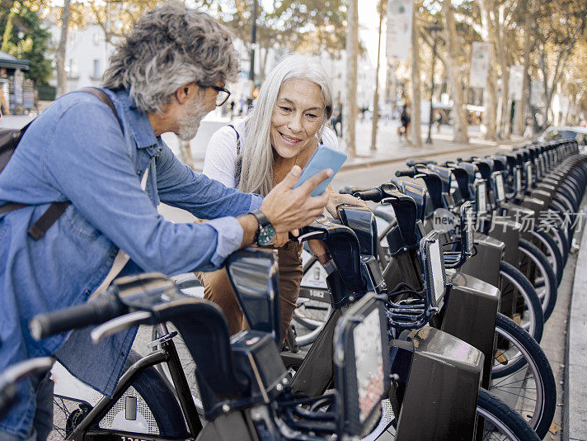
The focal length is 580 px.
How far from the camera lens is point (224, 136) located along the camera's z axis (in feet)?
8.41

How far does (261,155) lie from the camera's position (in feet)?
8.22

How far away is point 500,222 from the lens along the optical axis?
4.49 metres

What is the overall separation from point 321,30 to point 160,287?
38.7 meters

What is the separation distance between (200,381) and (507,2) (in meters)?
36.6

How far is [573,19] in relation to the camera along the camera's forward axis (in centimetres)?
3560

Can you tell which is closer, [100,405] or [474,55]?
[100,405]

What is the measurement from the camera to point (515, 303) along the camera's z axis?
155 inches

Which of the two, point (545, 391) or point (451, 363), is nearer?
point (451, 363)

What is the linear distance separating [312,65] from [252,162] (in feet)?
1.63

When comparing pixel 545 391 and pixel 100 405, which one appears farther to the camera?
pixel 545 391

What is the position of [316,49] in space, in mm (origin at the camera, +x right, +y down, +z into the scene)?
(1638, -12391, 42243)

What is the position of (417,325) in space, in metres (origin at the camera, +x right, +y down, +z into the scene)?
(0.46, 0.39, 2.18)

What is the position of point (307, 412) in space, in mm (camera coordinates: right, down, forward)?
(31, 445, 1355)

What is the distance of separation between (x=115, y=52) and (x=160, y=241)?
57 centimetres

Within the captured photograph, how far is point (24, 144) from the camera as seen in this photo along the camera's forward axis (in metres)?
1.41

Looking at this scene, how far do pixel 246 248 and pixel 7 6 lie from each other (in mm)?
22541

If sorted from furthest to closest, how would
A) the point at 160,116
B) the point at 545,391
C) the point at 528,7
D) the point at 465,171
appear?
1. the point at 528,7
2. the point at 465,171
3. the point at 545,391
4. the point at 160,116

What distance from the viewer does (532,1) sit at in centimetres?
3346

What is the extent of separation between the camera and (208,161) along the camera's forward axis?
255 cm

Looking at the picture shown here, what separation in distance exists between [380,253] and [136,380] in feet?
7.30

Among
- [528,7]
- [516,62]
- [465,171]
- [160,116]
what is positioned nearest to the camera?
[160,116]

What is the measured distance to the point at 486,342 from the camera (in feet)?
9.43
